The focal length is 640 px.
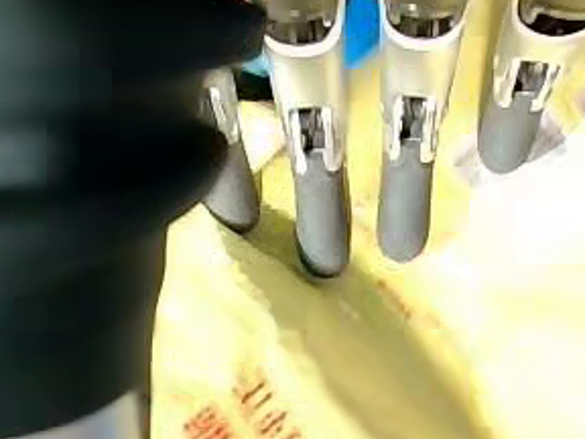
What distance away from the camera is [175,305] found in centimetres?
15.9

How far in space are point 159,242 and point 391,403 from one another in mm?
108

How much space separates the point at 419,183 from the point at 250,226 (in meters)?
0.047

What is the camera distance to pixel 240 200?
0.537 ft

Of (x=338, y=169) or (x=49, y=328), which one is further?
(x=338, y=169)

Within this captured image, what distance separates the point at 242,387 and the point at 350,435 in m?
0.029

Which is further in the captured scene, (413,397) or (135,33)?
(413,397)

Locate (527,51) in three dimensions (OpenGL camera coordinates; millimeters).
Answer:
(43, 30, -123)

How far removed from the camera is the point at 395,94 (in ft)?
0.423

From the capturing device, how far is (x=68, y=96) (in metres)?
0.051

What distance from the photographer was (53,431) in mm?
62

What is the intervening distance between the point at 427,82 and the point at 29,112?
0.288ft

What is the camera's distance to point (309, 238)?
0.525ft

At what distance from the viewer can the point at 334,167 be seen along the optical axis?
146 mm

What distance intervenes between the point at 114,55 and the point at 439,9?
7.1 cm

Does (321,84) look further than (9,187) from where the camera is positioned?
Yes

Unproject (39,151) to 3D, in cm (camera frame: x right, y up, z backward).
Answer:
(-1.9, 0.5, -5.2)

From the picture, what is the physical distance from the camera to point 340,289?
0.559 ft

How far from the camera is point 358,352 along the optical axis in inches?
6.30

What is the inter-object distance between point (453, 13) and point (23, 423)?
0.090 meters

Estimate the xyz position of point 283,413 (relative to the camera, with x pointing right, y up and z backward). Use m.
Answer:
(-0.002, -0.047, -0.150)
